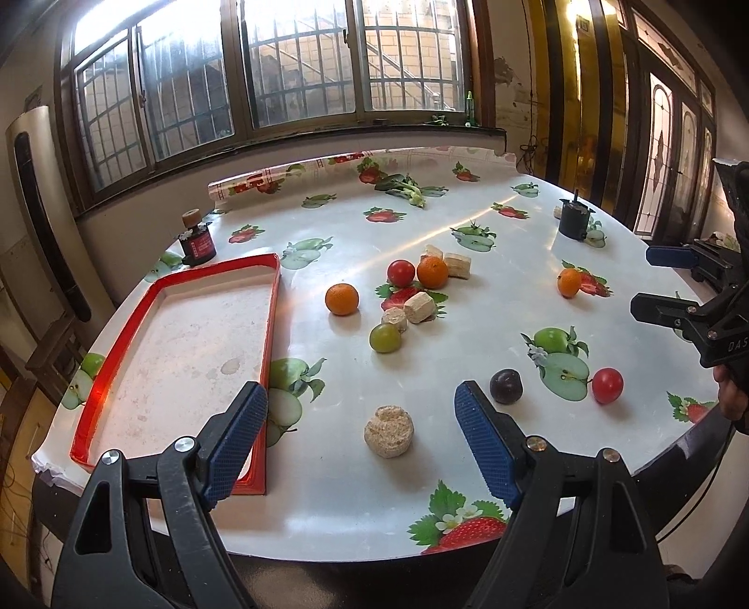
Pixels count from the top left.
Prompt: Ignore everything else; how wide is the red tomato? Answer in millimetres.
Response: For the red tomato, the width is 32 mm.

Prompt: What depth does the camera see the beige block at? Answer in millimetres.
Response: In this image, the depth of the beige block is roughly 173 mm.

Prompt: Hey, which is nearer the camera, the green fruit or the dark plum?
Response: Comparing the green fruit with the dark plum, the nearer to the camera is the dark plum.

